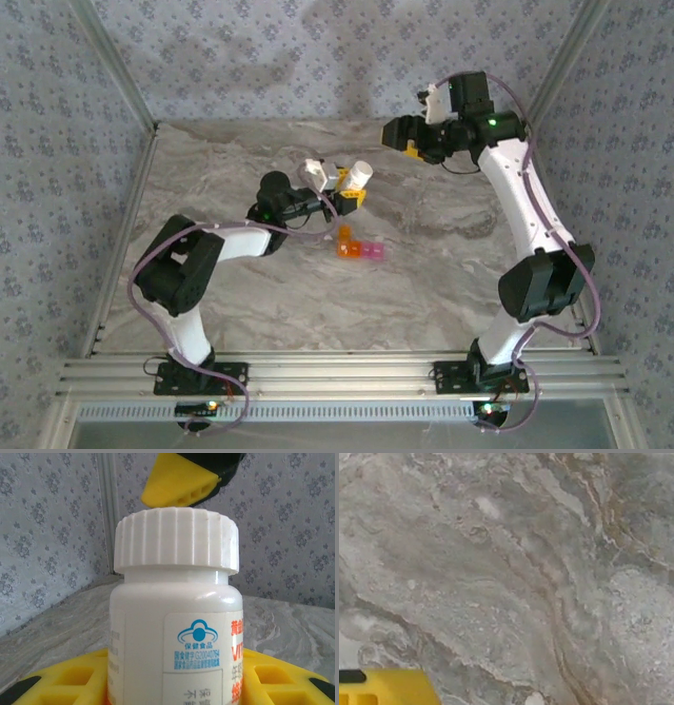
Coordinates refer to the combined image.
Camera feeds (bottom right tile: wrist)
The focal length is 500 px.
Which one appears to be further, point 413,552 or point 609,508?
point 413,552

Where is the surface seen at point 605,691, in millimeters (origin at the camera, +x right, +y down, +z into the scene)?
(72, 83, 384)

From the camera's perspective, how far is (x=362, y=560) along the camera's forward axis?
55.5 centimetres

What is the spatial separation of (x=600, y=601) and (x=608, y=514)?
67 millimetres

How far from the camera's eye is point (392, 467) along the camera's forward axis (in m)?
0.545

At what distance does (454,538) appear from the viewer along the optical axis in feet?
1.583

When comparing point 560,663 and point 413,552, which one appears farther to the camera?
point 413,552

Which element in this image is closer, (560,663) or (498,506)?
(560,663)

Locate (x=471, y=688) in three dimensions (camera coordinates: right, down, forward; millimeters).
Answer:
(-32, 99, 449)

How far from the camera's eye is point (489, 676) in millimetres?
441

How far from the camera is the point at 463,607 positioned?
467 mm

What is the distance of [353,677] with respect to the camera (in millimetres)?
202

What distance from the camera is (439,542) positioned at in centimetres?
49.2

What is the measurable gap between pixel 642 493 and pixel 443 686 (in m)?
0.242

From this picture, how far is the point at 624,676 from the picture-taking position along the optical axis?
0.377 metres

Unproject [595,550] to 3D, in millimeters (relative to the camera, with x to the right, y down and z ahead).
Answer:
(67, -22, 402)

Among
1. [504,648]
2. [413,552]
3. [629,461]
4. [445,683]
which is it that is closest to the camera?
[629,461]

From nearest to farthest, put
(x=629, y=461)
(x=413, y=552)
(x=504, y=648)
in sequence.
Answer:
(x=629, y=461), (x=504, y=648), (x=413, y=552)

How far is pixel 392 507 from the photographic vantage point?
0.537m

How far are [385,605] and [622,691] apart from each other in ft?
0.863

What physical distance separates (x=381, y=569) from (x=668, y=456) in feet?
0.999

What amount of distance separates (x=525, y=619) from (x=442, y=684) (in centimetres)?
10.8

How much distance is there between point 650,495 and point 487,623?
0.169m
